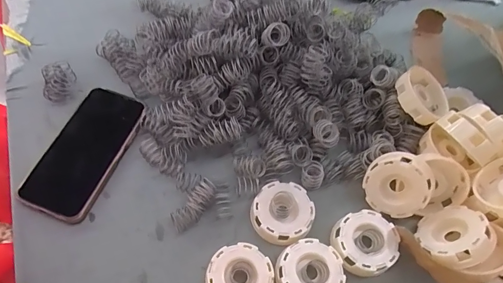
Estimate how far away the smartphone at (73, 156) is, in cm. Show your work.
Edge pixels: (119, 93), (45, 213)
True size across the view ≈ 16.4 cm
Size in the image = √((119 - 45)² + (213 - 93)²) = 141 px
Focal length ≈ 350 px
Depth = focal length × true size / size in the image = 350 × 16.4 / 141 = 40.7 cm
